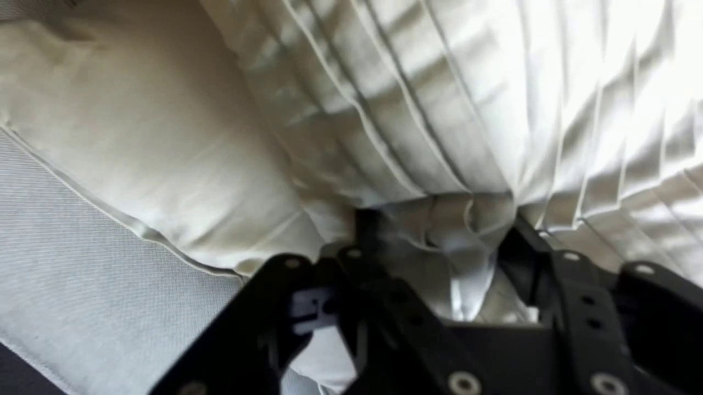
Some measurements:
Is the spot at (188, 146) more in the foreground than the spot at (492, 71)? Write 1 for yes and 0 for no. 0
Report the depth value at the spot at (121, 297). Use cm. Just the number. 28.8
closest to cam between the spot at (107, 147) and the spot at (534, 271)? spot at (534, 271)
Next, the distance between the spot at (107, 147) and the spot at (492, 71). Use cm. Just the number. 15.9
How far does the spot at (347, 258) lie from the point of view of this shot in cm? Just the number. 12.3
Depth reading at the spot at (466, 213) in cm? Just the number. 14.0
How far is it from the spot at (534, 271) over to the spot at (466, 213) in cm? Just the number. 3.0
